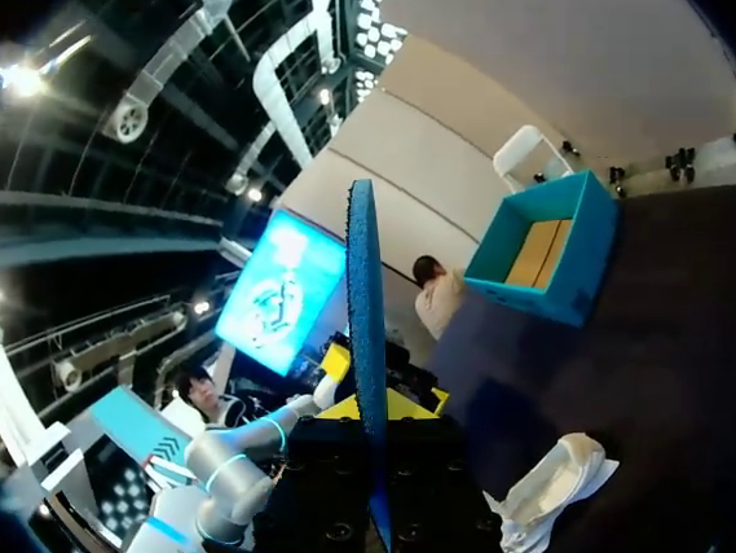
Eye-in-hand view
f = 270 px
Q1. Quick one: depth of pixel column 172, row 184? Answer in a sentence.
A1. It's 12.3 feet away.

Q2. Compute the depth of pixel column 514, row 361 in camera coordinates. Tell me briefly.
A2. Close to 1.8 feet.

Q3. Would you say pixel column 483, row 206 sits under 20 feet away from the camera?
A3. Yep.

